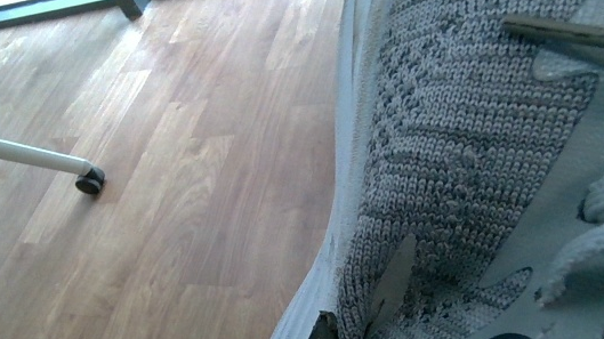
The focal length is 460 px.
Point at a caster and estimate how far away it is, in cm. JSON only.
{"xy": [90, 184], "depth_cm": 95.6}
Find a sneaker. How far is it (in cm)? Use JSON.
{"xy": [493, 276], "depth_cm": 7.8}
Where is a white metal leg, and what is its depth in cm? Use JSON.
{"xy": [70, 167], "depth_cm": 93.7}
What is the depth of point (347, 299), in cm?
8.8
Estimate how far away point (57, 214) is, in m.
0.977
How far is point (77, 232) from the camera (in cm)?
92.3
